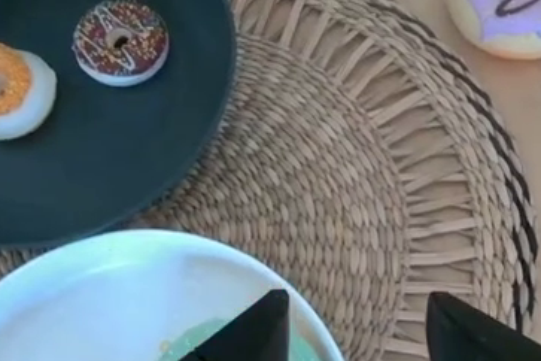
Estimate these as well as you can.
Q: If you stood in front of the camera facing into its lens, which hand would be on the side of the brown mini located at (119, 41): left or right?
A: right
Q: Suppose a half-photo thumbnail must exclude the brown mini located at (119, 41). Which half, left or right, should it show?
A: right
